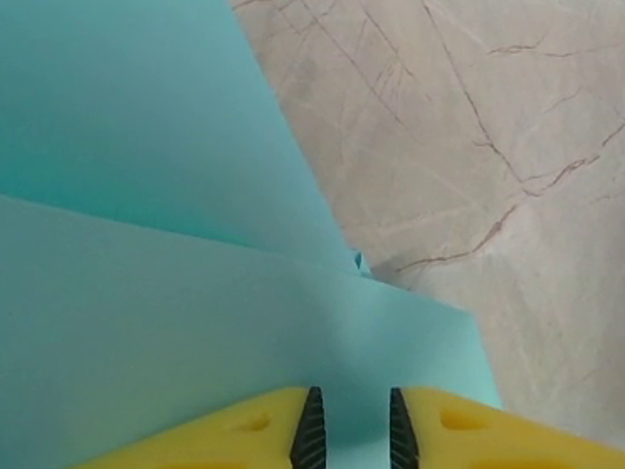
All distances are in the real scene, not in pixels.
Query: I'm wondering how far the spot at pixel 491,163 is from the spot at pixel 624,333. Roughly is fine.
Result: It comes to 0.07 meters.
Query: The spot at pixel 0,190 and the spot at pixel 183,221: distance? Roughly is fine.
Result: Straight line: 0.02 meters.
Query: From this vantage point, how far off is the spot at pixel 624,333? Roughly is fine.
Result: 0.15 meters from the camera.
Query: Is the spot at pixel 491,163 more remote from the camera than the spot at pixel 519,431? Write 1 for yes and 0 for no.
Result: 1
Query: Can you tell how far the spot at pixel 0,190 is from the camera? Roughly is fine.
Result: 0.07 meters from the camera.
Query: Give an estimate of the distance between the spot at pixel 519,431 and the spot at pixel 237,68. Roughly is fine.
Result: 0.05 meters or so.
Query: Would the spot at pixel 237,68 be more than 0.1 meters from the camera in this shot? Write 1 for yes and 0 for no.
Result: 0
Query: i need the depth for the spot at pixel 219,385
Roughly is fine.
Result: 0.08 meters or so.
